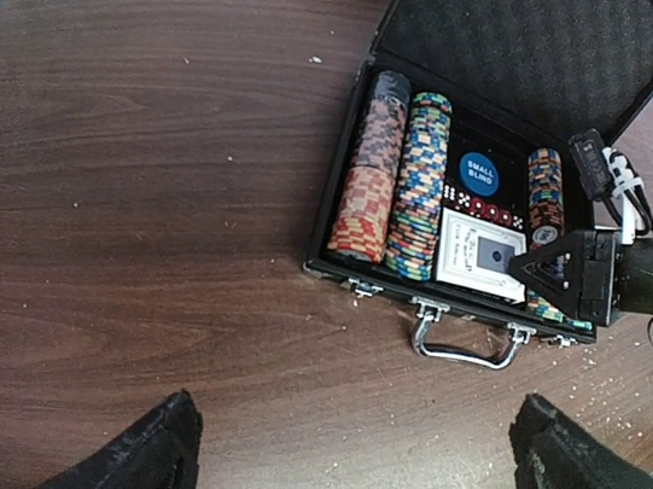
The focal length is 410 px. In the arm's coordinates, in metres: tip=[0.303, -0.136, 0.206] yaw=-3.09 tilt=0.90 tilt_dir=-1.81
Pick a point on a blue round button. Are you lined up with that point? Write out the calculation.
Blue round button: at (479, 175)
Going straight down, the gripper lands at: (262, 395)
Error right in the picture ~ 0.196 m
Error up in the picture ~ 0.205 m
Picture right, in the arm's axes = (cos(yaw), sin(yaw)) = (cos(-3.09), sin(-3.09)) = (-0.999, -0.052)
Picture up, in the arm's axes = (-sin(yaw), cos(yaw)) = (0.052, -0.999)
Move = error right * picture right + error up * picture up = 0.196 * (-0.999, -0.052) + 0.205 * (0.052, -0.999) = (-0.185, -0.215) m
Goal = tip + move = (0.303, -0.136) + (-0.185, -0.215) = (0.118, -0.351) m
Length of the move = sqrt((-0.185)**2 + (-0.215)**2) = 0.284 m
Lined up (within 0.02 m)? 0.284 >= 0.02, so no
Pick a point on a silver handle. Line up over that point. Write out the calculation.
Silver handle: at (429, 316)
Going straight down, the gripper lands at: (262, 395)
Error right in the picture ~ 0.121 m
Error up in the picture ~ 0.062 m
Picture right, in the arm's axes = (cos(yaw), sin(yaw)) = (cos(-3.09), sin(-3.09)) = (-0.999, -0.052)
Picture up, in the arm's axes = (-sin(yaw), cos(yaw)) = (0.052, -0.999)
Move = error right * picture right + error up * picture up = 0.121 * (-0.999, -0.052) + 0.062 * (0.052, -0.999) = (-0.118, -0.068) m
Goal = tip + move = (0.303, -0.136) + (-0.118, -0.068) = (0.185, -0.204) m
Length of the move = sqrt((-0.118)**2 + (-0.068)**2) = 0.136 m
Lined up before the move (within 0.02 m)? 0.136 >= 0.02, so no
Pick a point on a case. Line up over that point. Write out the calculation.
Case: at (514, 18)
Going straight down, the gripper lands at: (262, 395)
Error right in the picture ~ 0.182 m
Error up in the picture ~ 0.313 m
Picture right, in the arm's axes = (cos(yaw), sin(yaw)) = (cos(-3.09), sin(-3.09)) = (-0.999, -0.052)
Picture up, in the arm's axes = (-sin(yaw), cos(yaw)) = (0.052, -0.999)
Move = error right * picture right + error up * picture up = 0.182 * (-0.999, -0.052) + 0.313 * (0.052, -0.999) = (-0.166, -0.322) m
Goal = tip + move = (0.303, -0.136) + (-0.166, -0.322) = (0.137, -0.458) m
Length of the move = sqrt((-0.166)**2 + (-0.322)**2) = 0.362 m
Lined up before the move (within 0.02 m)? 0.362 >= 0.02, so no
